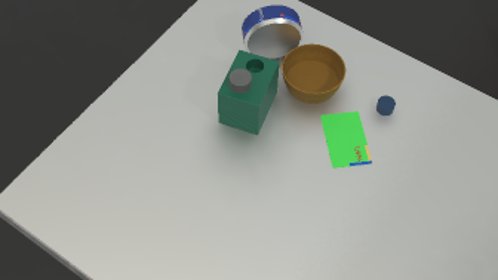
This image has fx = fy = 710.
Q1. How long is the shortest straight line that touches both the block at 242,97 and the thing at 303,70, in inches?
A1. Around 0.3 inches.

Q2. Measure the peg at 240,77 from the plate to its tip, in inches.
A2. Around 0.6 inches.

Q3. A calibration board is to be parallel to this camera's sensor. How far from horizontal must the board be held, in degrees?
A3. Around 33 degrees.

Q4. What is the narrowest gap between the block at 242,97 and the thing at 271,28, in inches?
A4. Around 1.4 inches.

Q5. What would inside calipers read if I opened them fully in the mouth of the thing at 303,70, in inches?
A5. Around 3.4 inches.

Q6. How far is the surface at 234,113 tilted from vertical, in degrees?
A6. Around 0 degrees.

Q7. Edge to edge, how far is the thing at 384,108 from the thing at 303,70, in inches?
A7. Around 2.2 inches.

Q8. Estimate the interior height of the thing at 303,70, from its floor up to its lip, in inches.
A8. Around 1.1 inches.

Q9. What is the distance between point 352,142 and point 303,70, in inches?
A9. Around 5.3 inches.

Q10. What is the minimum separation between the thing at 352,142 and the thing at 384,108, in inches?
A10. Around 1.0 inches.

